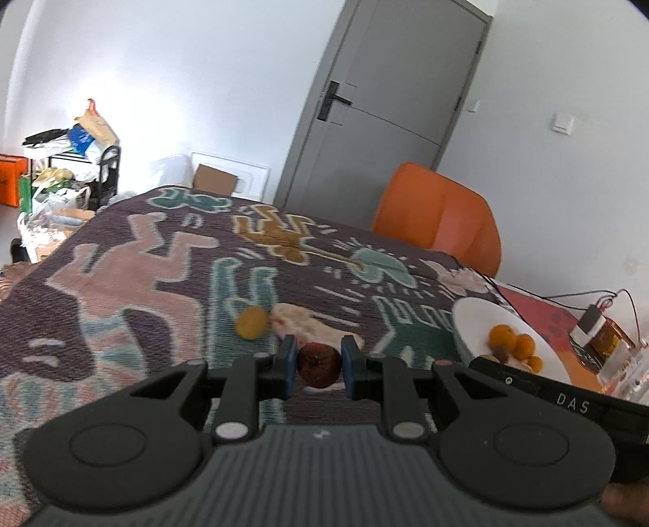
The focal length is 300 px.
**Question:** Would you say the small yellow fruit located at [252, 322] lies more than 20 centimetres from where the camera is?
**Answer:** yep

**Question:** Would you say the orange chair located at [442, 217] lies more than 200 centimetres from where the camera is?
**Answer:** nope

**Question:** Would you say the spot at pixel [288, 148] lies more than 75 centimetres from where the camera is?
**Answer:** yep

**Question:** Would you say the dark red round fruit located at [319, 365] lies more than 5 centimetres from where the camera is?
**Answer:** yep

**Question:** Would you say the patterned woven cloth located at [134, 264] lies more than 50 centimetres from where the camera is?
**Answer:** nope

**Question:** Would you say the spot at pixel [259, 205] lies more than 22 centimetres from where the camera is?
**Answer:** yep

